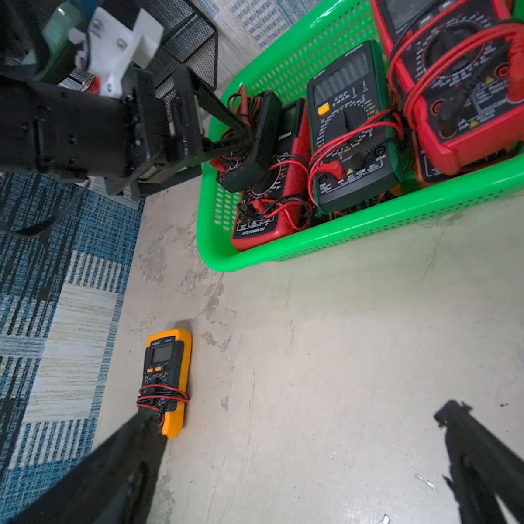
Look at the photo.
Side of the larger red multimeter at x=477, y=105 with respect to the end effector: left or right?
Right
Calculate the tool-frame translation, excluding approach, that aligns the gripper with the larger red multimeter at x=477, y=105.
Right 11.5 centimeters; up 8.6 centimeters
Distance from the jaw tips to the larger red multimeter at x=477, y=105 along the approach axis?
15.6 centimeters
